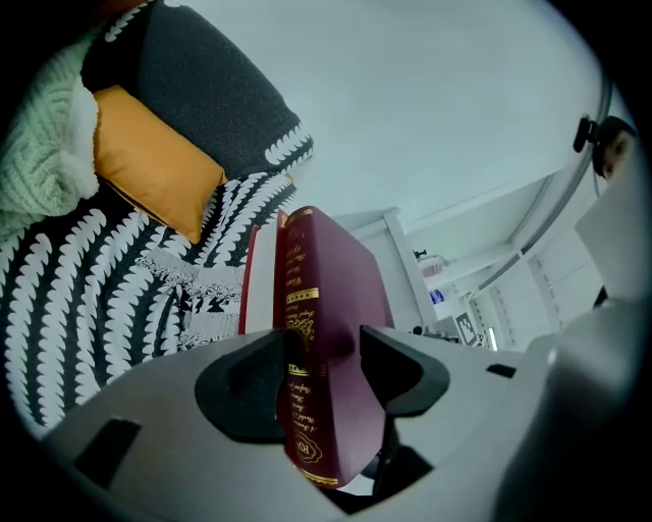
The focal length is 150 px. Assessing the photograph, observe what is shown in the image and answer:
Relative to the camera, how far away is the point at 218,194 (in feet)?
1.10

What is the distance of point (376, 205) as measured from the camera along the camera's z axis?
599 millimetres

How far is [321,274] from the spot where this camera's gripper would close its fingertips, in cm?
4.1

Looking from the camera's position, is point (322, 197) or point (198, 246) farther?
point (322, 197)

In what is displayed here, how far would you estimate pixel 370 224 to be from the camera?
65.8 centimetres

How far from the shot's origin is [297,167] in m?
0.44

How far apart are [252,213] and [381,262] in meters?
0.49

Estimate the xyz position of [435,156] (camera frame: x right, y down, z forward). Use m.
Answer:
(0.401, -0.354, 0.417)

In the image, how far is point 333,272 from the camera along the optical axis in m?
0.12

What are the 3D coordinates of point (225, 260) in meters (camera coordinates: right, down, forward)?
(-0.142, 0.007, 0.204)

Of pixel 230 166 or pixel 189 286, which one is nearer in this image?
pixel 189 286

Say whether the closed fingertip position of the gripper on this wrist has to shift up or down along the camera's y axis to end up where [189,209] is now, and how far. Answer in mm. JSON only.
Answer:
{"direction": "up", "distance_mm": 134}

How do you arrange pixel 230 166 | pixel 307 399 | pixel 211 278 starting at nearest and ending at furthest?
pixel 307 399, pixel 211 278, pixel 230 166

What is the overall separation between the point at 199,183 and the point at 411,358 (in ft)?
1.23

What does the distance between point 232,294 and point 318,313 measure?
0.416 ft

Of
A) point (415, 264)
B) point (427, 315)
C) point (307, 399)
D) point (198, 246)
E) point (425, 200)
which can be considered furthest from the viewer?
point (425, 200)

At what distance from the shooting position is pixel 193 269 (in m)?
0.23

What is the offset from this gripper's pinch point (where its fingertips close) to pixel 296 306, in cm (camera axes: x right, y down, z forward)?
(-2.7, -1.6, 0.1)

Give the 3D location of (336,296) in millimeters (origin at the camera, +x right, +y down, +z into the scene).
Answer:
(11, 31, 118)

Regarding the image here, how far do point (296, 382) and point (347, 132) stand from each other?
522 mm

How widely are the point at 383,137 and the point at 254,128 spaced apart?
356mm

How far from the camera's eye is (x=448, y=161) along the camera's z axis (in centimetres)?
42.8

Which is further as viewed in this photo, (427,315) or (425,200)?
(425,200)

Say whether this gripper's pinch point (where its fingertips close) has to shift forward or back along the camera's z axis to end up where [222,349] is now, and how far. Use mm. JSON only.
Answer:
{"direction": "back", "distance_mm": 41}

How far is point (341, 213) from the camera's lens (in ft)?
2.05

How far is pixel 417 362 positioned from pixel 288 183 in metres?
0.40

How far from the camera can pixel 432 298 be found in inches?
20.01
